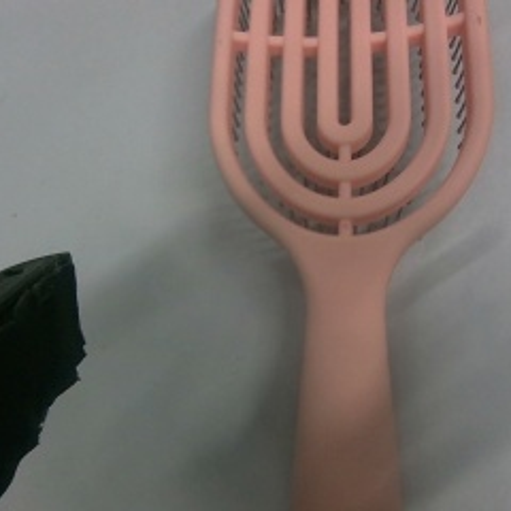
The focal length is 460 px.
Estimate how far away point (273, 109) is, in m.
0.13
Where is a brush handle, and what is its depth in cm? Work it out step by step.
Location: (348, 477)
Endpoints: (301, 387), (390, 387)
Apparent size = 390 − 301 = 89 px
Real size ≈ 2.1 cm
Distance from the camera = focal length × real size ÷ apparent size = 460 × 2.1 ÷ 89 = 10.9 cm
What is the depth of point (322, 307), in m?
0.12
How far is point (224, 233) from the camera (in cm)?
15.4
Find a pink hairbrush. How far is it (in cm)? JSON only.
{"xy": [331, 147], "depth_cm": 12.4}
